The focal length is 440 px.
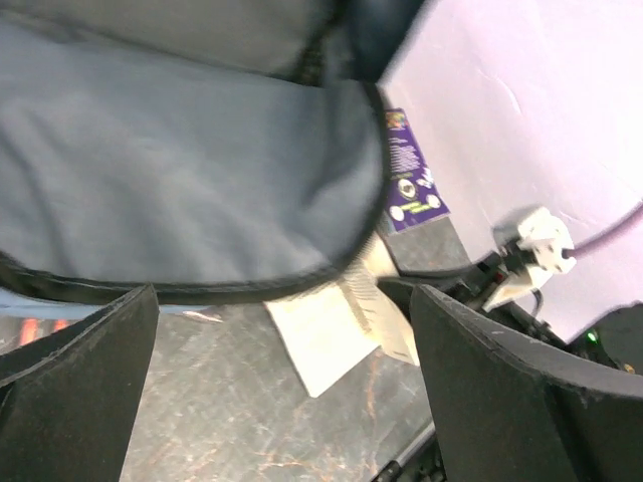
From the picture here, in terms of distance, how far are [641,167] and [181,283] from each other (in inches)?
25.39

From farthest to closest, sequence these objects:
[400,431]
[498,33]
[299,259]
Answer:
[498,33], [400,431], [299,259]

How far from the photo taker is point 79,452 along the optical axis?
0.293ft

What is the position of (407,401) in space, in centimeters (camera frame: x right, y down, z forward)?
(11.5, 21.7, 59.5)

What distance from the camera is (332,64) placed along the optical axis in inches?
11.83

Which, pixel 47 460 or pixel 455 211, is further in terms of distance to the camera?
pixel 455 211

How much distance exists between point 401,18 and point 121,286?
0.724 feet

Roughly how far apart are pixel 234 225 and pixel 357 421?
38.9 centimetres

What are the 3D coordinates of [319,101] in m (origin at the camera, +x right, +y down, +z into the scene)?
(-0.002, -0.096, 0.299)

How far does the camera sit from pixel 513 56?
2.193 feet

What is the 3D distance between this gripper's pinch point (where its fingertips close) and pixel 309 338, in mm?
397

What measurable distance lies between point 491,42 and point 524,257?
503 millimetres

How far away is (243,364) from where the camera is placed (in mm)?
471

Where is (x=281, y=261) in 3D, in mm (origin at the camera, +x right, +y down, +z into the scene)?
(-22, 11, 239)

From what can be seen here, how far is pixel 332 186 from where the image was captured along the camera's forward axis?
0.862 ft

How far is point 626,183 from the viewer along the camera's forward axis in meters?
0.624

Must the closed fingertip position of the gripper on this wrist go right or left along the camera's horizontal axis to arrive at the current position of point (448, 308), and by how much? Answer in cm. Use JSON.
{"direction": "right", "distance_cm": 4.8}

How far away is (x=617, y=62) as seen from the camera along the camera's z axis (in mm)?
589

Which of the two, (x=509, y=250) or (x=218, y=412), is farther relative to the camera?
(x=218, y=412)

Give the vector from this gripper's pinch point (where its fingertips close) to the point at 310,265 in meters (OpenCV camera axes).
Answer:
(0.006, -0.005, 0.094)

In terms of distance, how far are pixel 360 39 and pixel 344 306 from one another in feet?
1.205

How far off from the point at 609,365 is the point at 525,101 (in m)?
0.513

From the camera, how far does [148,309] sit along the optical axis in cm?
13.5

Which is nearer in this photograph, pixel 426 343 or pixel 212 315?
pixel 426 343

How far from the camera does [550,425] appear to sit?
0.074 meters

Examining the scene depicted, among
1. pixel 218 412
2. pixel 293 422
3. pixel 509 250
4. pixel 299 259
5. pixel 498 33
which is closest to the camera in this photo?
pixel 299 259

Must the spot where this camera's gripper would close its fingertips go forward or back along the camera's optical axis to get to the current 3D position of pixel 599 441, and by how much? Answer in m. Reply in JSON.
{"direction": "back", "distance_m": 0.086}
